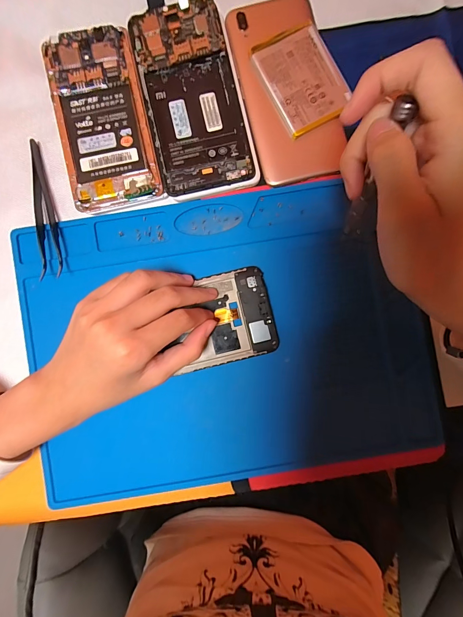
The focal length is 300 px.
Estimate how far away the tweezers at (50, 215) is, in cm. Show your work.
Edges: (30, 139), (44, 275)
True span across the view ≈ 11.2 cm
Span in pixels = √((44 - 30)² + (275 - 139)²) = 137 px
Distance = focal length × true span / span in pixels = 300 × 11.2 / 137 = 24.5 cm
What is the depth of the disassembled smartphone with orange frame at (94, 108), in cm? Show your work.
Edges: (81, 29), (122, 207)
True span across the view ≈ 14.8 cm
Span in pixels = √((122 - 81)² + (207 - 29)²) = 183 px
Distance = focal length × true span / span in pixels = 300 × 14.8 / 183 = 24.3 cm
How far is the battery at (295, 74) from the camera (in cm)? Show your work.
Edges: (281, 34), (326, 122)
True span across the view ≈ 8.1 cm
Span in pixels = √((326 - 281)² + (122 - 34)²) = 99 px
Distance = focal length × true span / span in pixels = 300 × 8.1 / 99 = 24.5 cm
